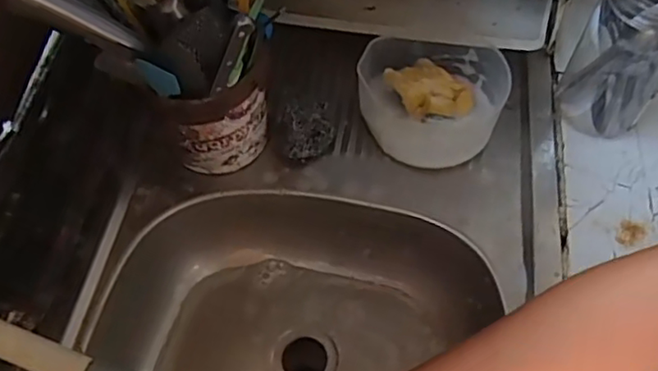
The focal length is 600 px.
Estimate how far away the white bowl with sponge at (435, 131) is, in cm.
63.7
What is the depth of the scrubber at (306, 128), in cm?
62.6
